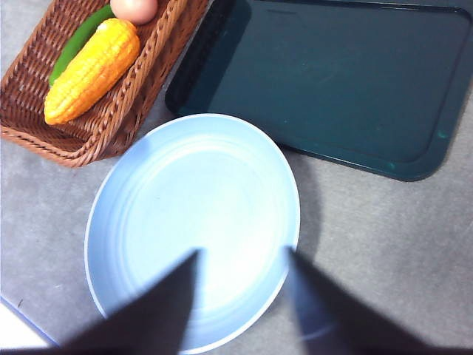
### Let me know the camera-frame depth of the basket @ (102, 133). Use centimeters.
roughly 29.3 centimeters

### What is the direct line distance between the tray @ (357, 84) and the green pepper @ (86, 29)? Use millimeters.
roughly 319 millimeters

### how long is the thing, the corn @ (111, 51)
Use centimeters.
roughly 13.6 centimeters

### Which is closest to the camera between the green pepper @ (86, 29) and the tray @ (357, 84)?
the tray

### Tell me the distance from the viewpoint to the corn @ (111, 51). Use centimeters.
roughly 34.8 centimeters

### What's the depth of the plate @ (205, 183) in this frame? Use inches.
roughly 12.1 inches

